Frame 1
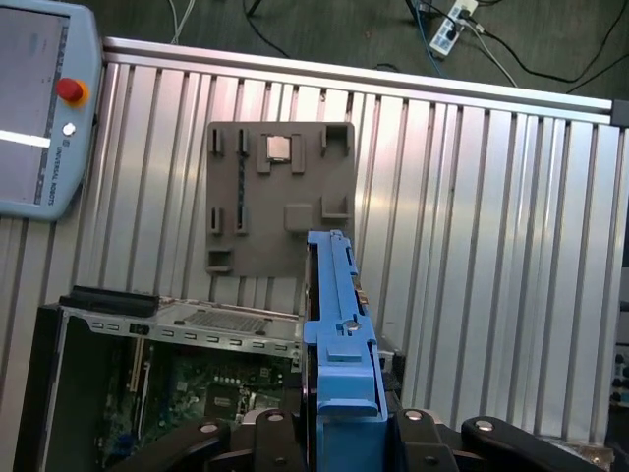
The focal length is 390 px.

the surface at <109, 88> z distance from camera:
560 mm.
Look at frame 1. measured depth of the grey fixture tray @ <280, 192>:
547 mm.
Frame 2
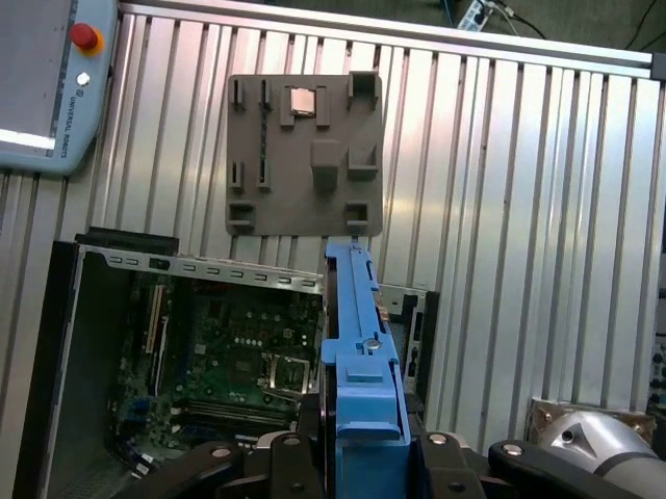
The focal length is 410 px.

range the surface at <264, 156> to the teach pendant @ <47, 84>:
296 mm.
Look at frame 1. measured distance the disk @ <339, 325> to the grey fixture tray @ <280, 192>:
413 mm.
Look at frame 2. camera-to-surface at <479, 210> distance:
559 mm.
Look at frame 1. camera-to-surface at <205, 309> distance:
479 mm.
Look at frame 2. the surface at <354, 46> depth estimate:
569 mm.
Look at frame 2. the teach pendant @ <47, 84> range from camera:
529 mm.
